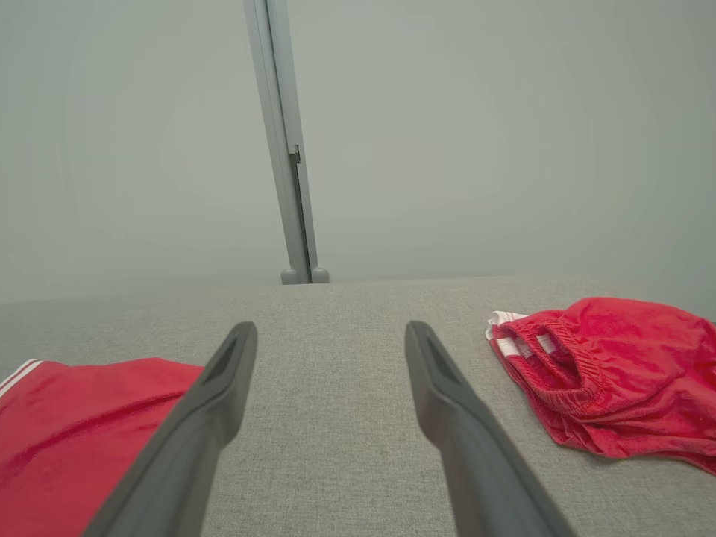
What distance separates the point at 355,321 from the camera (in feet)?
1.348

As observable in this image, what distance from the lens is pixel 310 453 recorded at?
0.257 metres

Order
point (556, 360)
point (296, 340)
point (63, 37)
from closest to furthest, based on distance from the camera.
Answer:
point (556, 360)
point (296, 340)
point (63, 37)

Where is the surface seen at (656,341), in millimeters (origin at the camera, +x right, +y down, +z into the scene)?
(233, 57, 301)

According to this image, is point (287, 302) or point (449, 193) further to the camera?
point (449, 193)

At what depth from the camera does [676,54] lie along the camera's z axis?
2.172ft

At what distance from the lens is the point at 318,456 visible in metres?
0.255

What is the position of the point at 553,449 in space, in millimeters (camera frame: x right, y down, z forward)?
(137, 128, 262)

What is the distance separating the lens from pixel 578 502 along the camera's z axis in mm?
230

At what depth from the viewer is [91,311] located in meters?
0.477

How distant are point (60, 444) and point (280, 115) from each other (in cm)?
65.7

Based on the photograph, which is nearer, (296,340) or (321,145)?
(296,340)

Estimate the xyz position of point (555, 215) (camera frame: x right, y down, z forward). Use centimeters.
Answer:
(39.3, -10.7, 78.8)

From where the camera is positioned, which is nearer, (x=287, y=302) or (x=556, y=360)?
(x=556, y=360)

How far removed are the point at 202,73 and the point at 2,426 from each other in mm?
662

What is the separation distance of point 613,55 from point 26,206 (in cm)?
124.1

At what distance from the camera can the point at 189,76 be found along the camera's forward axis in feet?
2.258

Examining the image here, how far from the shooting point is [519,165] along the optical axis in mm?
748

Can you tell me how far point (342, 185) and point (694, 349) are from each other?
609mm

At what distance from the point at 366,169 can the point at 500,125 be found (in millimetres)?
256

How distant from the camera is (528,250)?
825mm

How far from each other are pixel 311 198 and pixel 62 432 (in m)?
0.625

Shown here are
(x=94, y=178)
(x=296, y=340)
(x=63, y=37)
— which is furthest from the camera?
(x=94, y=178)
